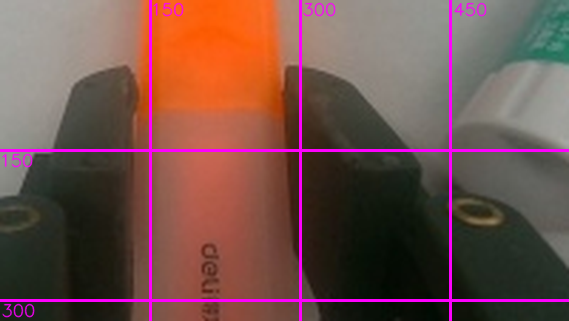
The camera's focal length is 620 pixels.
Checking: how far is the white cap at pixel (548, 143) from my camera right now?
94 millimetres
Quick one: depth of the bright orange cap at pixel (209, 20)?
95 millimetres
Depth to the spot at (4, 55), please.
112 millimetres
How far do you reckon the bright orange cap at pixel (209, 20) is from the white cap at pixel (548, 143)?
51 millimetres
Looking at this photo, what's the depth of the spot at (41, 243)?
63 millimetres
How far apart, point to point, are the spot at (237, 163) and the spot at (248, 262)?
14 millimetres
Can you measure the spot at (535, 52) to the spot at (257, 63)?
44 millimetres
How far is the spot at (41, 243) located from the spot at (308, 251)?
38 millimetres
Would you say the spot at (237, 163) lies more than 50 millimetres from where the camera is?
yes
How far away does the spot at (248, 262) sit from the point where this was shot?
84 millimetres
